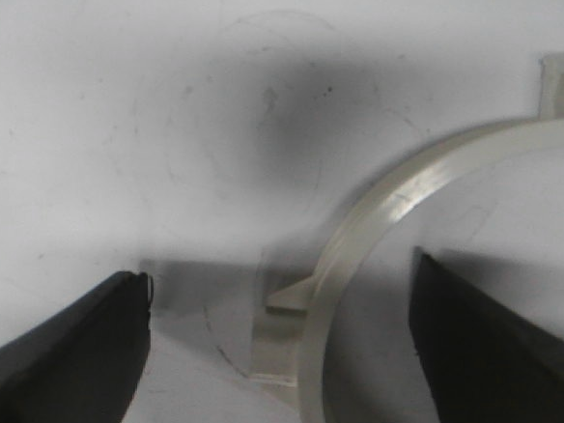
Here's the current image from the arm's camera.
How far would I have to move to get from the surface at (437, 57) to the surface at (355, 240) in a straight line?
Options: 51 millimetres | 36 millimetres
51 millimetres
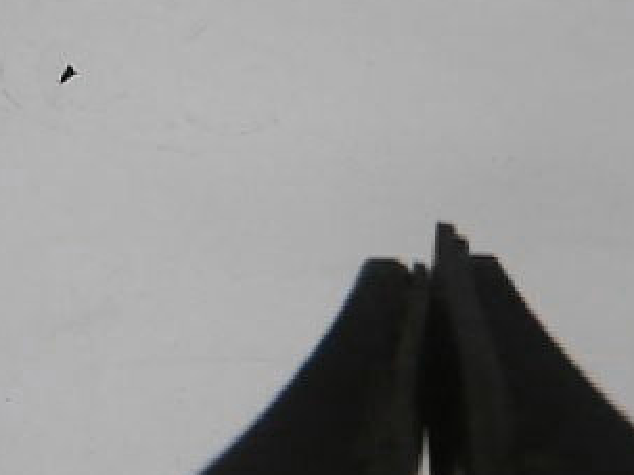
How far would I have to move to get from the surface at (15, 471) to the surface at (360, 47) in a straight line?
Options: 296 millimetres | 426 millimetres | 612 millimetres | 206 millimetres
206 millimetres
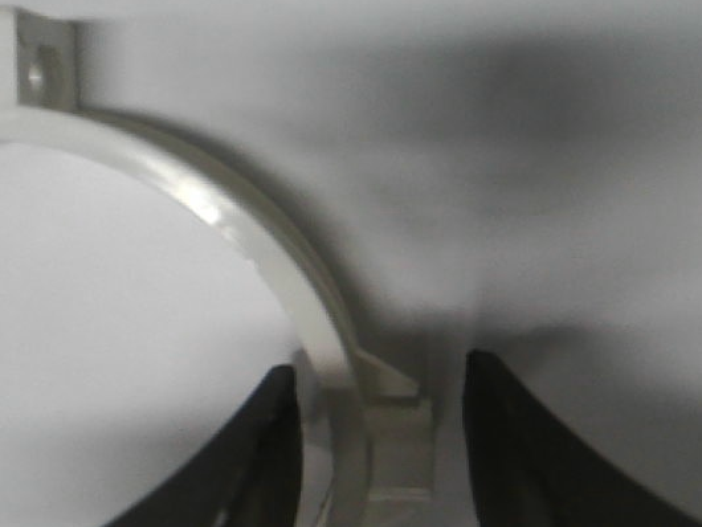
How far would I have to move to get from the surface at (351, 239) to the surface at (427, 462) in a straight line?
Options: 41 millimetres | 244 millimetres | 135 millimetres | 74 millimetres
41 millimetres
